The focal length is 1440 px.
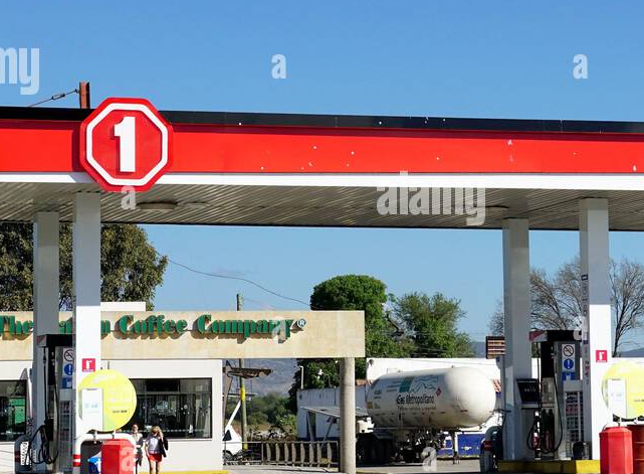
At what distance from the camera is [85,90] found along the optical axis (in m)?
35.6

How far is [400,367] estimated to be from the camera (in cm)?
5615

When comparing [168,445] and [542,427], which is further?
[168,445]

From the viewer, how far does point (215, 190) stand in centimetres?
2723

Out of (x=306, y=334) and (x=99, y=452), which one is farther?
(x=306, y=334)

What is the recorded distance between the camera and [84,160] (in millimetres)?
25452

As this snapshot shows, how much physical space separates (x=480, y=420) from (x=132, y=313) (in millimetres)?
11903

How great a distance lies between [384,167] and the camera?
26716 millimetres

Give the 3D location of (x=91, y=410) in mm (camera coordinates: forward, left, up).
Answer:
(26115, 4087, -3082)

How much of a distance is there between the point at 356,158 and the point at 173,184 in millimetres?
3357

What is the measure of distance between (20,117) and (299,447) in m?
34.5

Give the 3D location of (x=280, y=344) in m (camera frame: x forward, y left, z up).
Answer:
(45.21, 1.27, -3.35)

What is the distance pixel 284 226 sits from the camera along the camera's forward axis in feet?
108

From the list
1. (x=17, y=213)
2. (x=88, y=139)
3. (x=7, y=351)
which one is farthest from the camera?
(x=7, y=351)

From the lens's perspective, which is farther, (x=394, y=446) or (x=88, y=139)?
(x=394, y=446)

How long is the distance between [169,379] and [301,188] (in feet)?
68.9

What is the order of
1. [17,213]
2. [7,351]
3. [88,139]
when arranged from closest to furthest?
[88,139]
[17,213]
[7,351]

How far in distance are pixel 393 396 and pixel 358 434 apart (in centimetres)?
556

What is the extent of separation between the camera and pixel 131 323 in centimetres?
4531

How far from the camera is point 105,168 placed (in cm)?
2547

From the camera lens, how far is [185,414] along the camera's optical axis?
47.1 meters

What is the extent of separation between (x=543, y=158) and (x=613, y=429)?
5285mm

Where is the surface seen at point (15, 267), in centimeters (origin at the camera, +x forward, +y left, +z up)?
(7182, 1491, -147)
